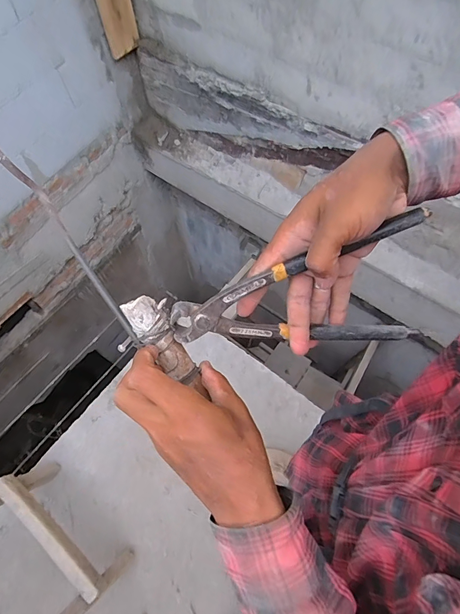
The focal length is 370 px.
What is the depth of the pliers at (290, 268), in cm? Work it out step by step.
Opposite edges: (169, 317), (429, 215)
Physical span across the view ≈ 22.9 cm
Apparent span = √((429 − 169)² + (317 − 215)²) = 279 px
Distance from the camera = focal length × physical span ÷ apparent span = 370 × 22.9 ÷ 279 = 30.4 cm
